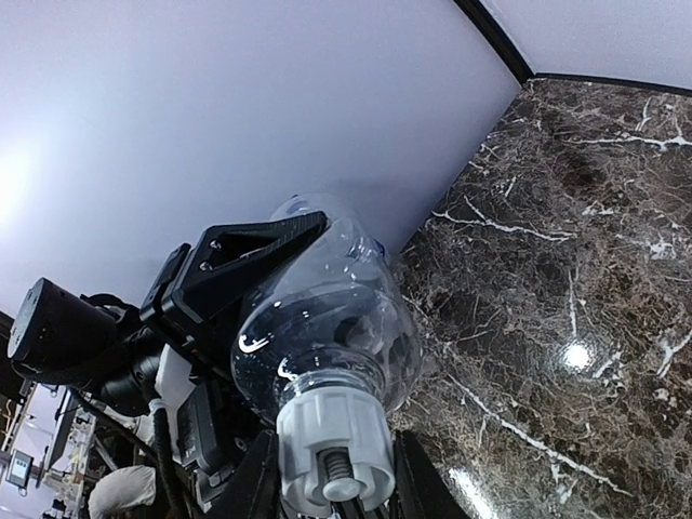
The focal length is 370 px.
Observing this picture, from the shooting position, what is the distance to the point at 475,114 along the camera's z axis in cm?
66.0

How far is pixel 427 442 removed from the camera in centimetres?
42.5

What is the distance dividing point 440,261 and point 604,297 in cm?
27.8

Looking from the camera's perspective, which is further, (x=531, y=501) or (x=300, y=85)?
(x=300, y=85)

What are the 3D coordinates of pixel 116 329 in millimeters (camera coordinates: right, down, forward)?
(-143, 45, 209)

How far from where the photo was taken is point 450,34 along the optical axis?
58.3cm

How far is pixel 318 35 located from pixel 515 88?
1.412 feet

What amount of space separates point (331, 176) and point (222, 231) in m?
0.449

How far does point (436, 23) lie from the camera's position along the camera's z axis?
1.864 ft

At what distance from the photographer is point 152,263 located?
58.5 centimetres

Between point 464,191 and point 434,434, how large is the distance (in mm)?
400

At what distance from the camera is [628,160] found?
1.219 feet

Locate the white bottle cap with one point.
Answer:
[333,449]

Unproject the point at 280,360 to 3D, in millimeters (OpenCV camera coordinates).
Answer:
(-19, 34, 121)

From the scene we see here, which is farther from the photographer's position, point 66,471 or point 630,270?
point 66,471

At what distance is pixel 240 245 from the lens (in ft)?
0.662

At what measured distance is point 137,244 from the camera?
56.4cm

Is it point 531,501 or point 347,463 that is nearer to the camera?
point 347,463
